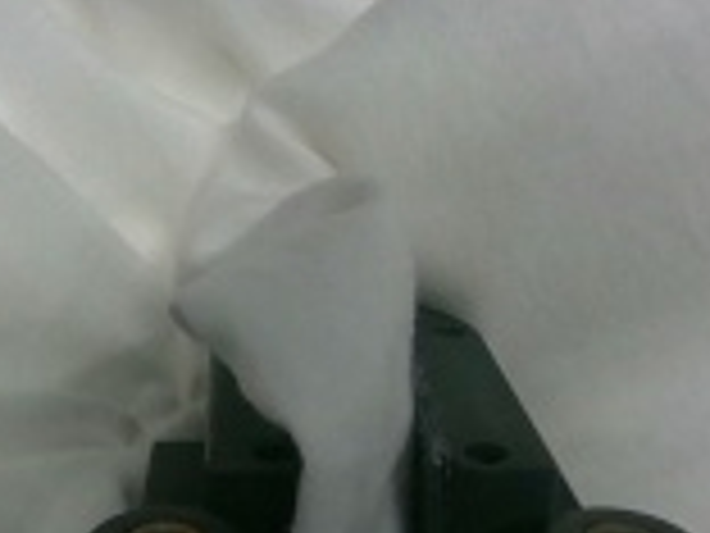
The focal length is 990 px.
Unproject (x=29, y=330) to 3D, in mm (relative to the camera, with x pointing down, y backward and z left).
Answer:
(7, -112, 38)

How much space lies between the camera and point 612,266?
0.398ft

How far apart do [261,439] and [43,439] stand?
0.036 metres

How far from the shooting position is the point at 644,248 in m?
0.122

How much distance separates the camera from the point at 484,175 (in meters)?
0.122

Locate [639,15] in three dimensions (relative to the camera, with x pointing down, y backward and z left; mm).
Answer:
(-30, -129, -34)

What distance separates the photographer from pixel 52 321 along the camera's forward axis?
0.113 m

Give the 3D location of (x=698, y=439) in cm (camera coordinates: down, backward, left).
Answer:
(2.0, -11.8, -3.9)

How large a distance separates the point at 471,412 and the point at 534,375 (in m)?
0.034

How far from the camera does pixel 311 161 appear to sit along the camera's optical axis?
124 mm

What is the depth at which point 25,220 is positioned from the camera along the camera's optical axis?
12.1 centimetres

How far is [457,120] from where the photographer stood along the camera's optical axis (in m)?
0.123

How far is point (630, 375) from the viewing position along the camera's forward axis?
12.0 cm

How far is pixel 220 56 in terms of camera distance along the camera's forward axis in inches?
5.56

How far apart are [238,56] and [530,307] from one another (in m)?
0.054

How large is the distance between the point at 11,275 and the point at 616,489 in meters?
0.075
